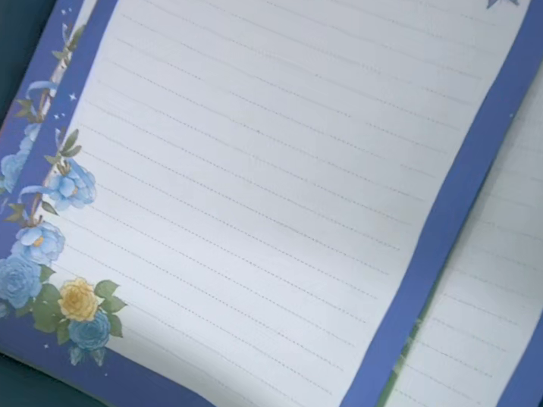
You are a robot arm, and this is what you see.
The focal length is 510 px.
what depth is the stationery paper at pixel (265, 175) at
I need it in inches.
8.5 inches
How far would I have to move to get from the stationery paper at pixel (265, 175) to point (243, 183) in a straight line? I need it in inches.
0.4 inches
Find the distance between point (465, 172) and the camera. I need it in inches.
7.8 inches
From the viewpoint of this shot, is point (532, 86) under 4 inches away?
no
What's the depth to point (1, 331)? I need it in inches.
8.0 inches
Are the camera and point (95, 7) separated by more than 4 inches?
yes
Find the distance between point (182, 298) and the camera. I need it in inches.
8.4 inches
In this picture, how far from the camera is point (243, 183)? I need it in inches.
8.5 inches
